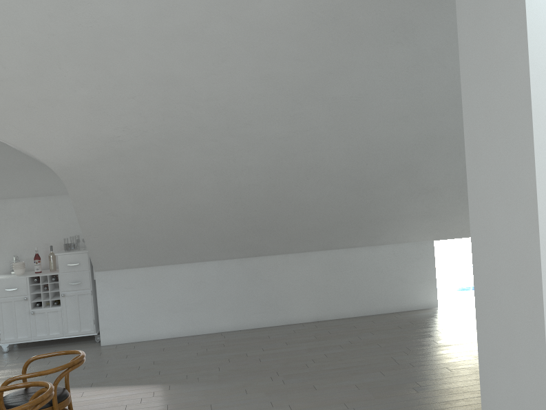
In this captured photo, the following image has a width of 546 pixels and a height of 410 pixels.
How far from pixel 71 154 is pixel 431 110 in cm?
345

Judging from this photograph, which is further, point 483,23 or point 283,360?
point 283,360

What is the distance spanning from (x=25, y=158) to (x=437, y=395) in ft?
18.0

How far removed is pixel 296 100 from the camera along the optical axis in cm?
555

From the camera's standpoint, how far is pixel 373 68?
5.36m

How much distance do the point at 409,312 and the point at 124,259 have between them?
3702 millimetres

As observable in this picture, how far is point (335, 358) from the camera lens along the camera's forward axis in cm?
619

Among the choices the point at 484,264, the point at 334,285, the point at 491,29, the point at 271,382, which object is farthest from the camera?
the point at 334,285

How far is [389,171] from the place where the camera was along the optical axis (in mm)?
6680

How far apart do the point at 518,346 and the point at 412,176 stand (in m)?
3.88

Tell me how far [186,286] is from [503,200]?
518 centimetres

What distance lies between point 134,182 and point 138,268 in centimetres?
172

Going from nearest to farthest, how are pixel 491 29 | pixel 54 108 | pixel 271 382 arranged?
1. pixel 491 29
2. pixel 54 108
3. pixel 271 382

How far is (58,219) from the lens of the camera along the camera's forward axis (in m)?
8.11

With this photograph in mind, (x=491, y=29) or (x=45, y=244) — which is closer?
(x=491, y=29)

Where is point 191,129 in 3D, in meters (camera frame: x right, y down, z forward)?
(-0.75, -0.70, 5.66)

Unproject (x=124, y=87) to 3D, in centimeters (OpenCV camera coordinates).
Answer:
(-124, -98, 513)

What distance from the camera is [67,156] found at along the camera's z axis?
5.72m

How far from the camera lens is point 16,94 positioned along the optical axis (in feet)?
16.5

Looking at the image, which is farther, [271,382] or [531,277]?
[271,382]

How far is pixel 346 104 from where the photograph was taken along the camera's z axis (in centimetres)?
569

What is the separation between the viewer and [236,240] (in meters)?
7.37

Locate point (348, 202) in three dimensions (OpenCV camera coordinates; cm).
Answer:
(88, -2, 707)
